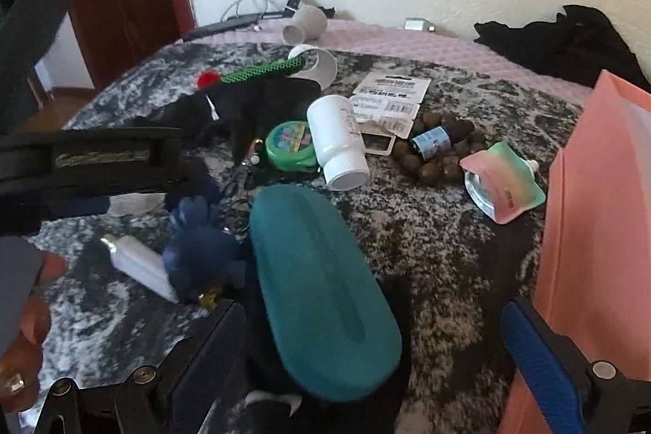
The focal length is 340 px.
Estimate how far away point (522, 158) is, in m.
0.315
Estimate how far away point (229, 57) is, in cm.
44.7
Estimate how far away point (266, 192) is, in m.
0.209
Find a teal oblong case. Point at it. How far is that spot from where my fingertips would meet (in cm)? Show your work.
Where the fingertips would meet: at (377, 302), depth: about 12.9 cm
Teal oblong case: at (322, 293), depth: about 17.0 cm
Forward = object depth - fingertip depth = 17.0 - 12.9 = 4.1 cm
Right of the fingertips: about -2.8 cm
Down from the fingertips: about 0.7 cm
Straight-line distance = sqrt(forward^2 + right^2 + down^2) = sqrt(4.1^2 + (-2.8)^2 + 0.7^2) = 5.0 cm
